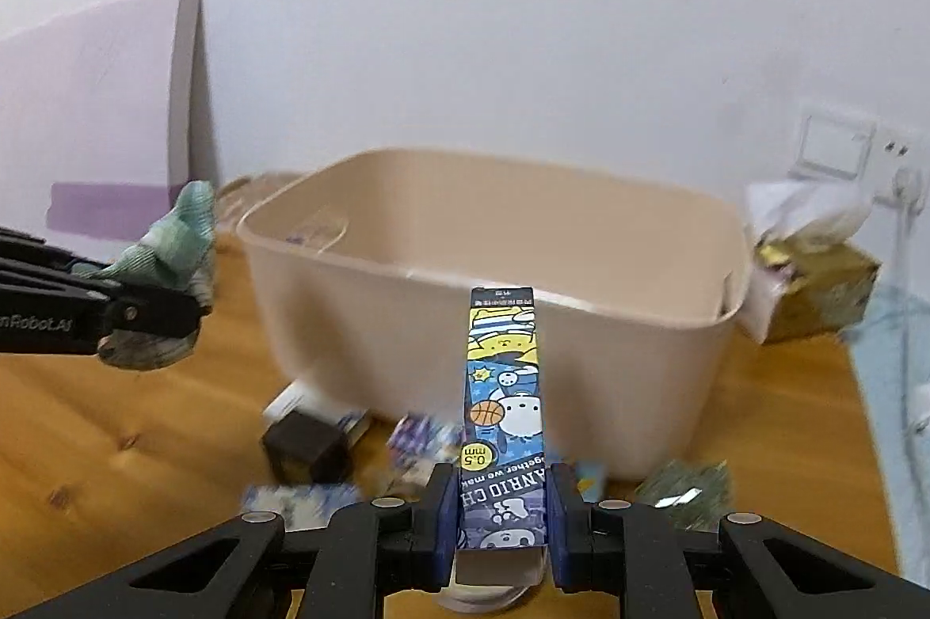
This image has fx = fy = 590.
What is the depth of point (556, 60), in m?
0.60
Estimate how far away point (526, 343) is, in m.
0.18
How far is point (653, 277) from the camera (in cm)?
44.3
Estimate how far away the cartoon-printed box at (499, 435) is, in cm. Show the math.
Actual size ~ 2.0 cm
Edge pixels: (463, 435), (542, 437)
Size in pixels = sqrt((542 - 463)**2 + (437 - 435)**2) = 79 px
Distance = focal length * actual size / size in pixels = 590 * 2.0 / 79 = 14.9 cm
